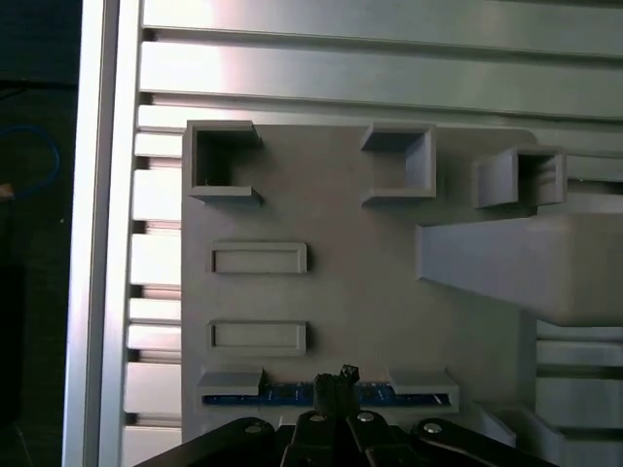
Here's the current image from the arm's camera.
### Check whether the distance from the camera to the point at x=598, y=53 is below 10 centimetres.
no

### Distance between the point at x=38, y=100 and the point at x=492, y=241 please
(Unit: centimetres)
Close to 129.7 centimetres.

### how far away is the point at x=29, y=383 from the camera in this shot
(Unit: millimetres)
The camera is 1054 millimetres from the point at x=29, y=383.

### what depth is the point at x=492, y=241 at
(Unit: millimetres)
The depth is 135 millimetres.

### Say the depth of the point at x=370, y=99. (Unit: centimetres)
The depth is 23.8 centimetres.

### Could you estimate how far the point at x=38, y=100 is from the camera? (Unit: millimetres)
The depth is 1062 millimetres.

